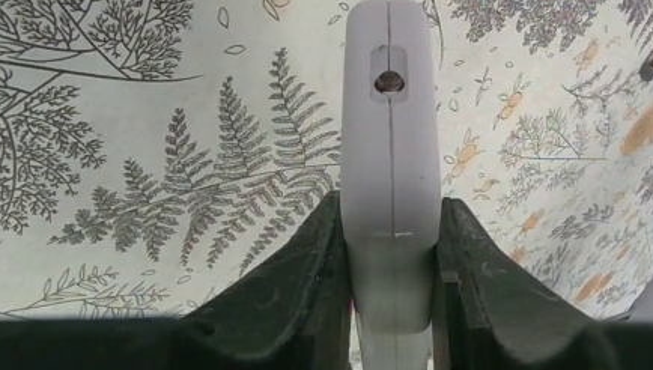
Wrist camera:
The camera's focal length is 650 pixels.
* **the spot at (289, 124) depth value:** 9.2 in
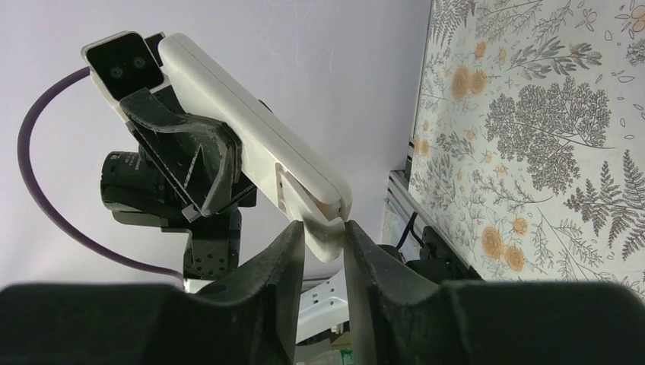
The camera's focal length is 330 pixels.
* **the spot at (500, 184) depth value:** 15.1 in
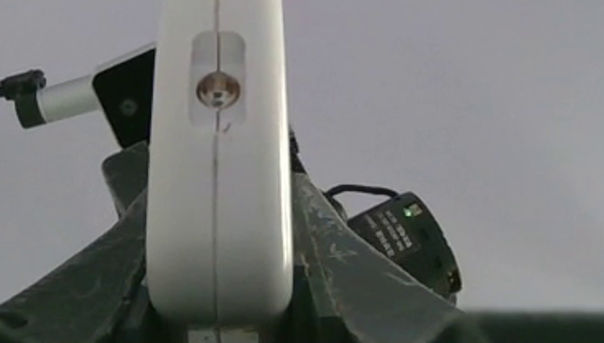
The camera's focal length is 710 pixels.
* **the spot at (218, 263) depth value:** 3.2 in
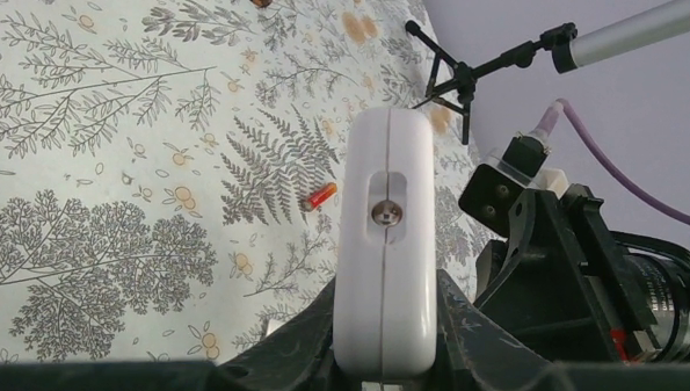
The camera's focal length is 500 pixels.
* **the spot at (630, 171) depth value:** 26.9 in
